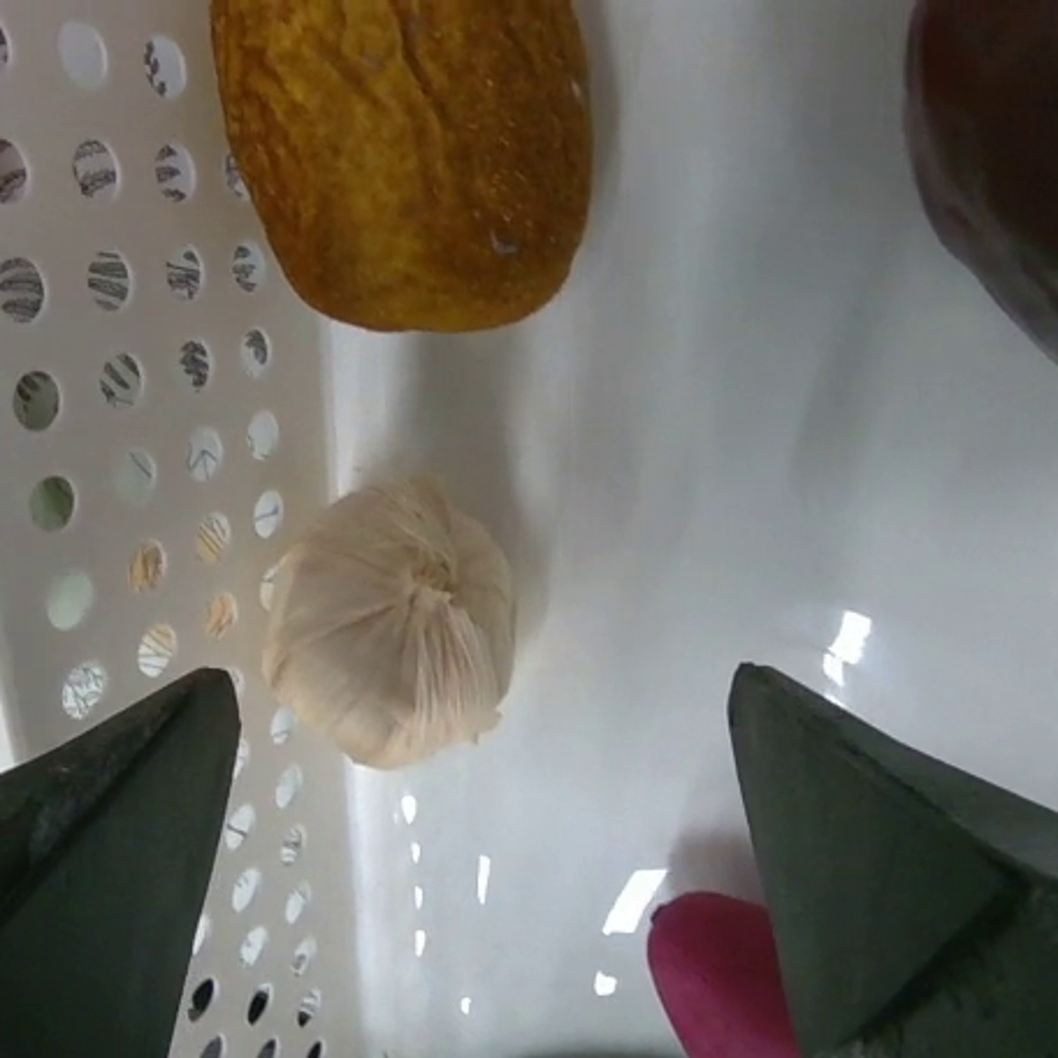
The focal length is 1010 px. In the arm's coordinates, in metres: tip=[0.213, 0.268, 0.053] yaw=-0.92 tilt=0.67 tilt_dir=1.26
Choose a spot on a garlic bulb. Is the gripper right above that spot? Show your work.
Garlic bulb: pixel (388, 620)
Going straight down, the gripper lands at: (585, 591)
Error right in the picture ≈ -0.021 m
Error up in the picture ≈ 0.004 m
Picture right, in the arm's axes = (cos(yaw), sin(yaw)) = (cos(-0.92), sin(-0.92)) = (0.606, -0.796)
Picture up, in the arm's axes = (-sin(yaw), cos(yaw)) = (0.796, 0.606)
Move = error right × picture right + error up × picture up = -0.021 × (0.606, -0.796) + 0.004 × (0.796, 0.606) = (-0.010, 0.019) m
New position = tip + move = (0.213, 0.268) + (-0.010, 0.019) = (0.203, 0.287) m
Length of the move = √((-0.010)² + 0.019²) = 0.021 m
Lined up (within 0.02 m)? 0.021 ≥ 0.02, so no
